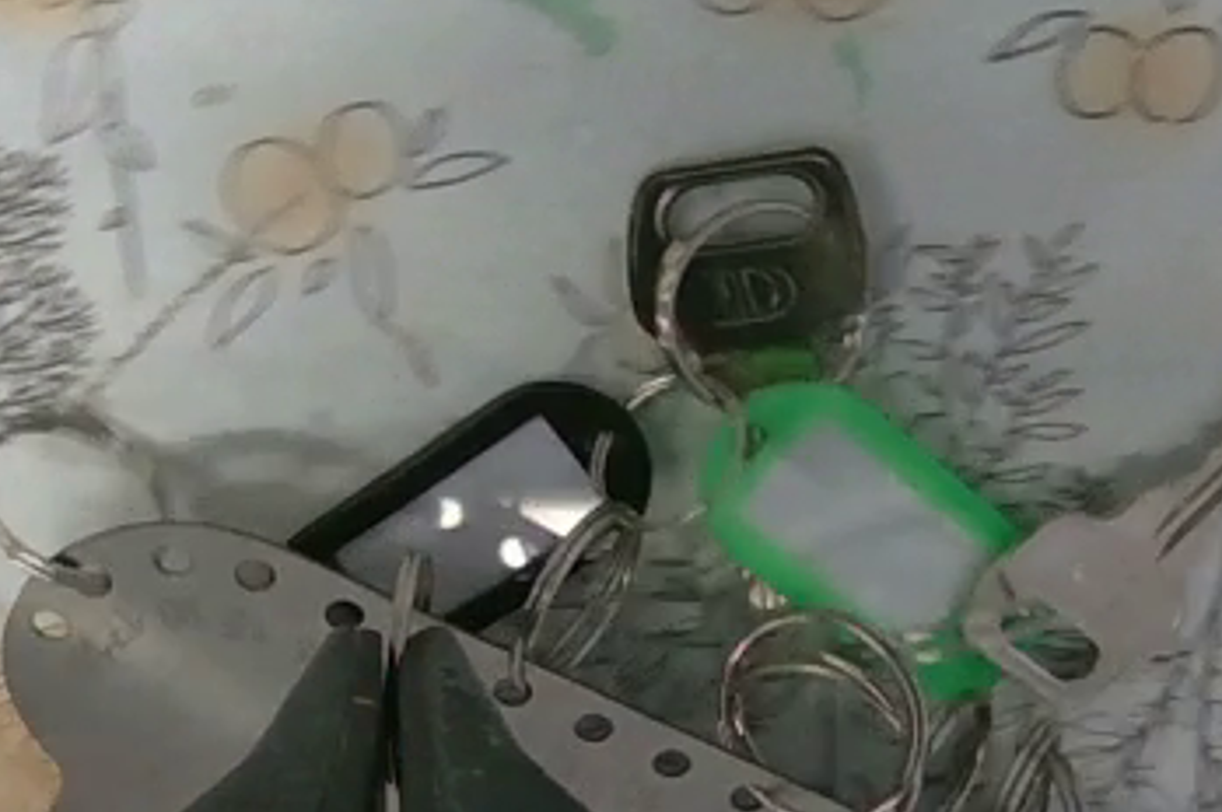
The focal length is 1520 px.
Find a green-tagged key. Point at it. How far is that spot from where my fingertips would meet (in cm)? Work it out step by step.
Where the fingertips would meet: pixel (391, 658), depth ≈ 14.9 cm
Green-tagged key: pixel (845, 516), depth ≈ 16.7 cm
Forward = object depth − fingertip depth = 16.7 − 14.9 = 1.8 cm
Right of the fingertips ≈ 5.0 cm
Down from the fingertips ≈ -1.3 cm
Total distance = √(forward² + right² + down²) = √(1.8² + 5.0² + (-1.3)²) = 5.5 cm
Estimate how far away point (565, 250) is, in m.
0.162
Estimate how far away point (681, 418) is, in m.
0.169
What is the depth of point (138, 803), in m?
0.178
